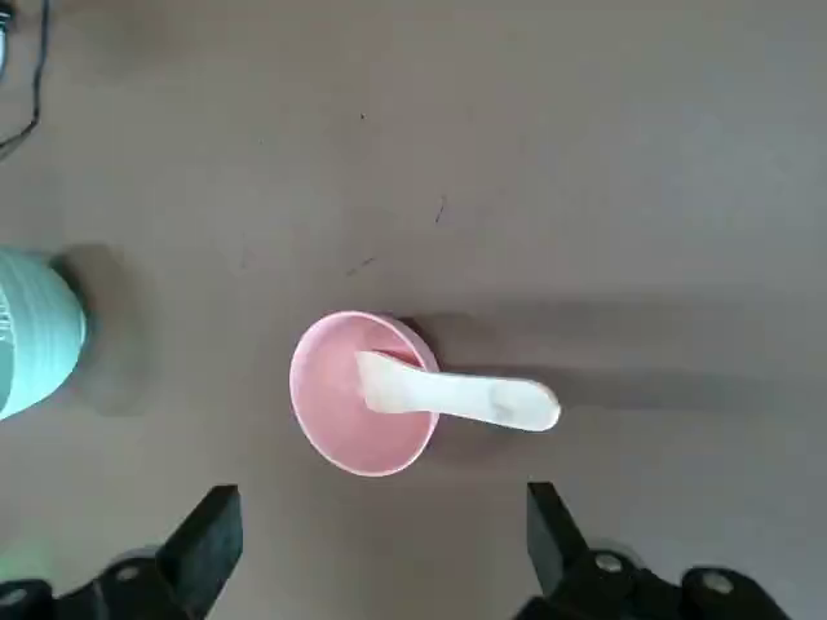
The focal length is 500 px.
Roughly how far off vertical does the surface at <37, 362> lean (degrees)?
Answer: 16°.
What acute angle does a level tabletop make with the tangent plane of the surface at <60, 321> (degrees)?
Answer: 64°.
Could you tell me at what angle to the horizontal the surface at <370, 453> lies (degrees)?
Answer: 59°.
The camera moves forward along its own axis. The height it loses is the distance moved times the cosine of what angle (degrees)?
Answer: 28°.
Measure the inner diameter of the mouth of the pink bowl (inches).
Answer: 4.3 inches.
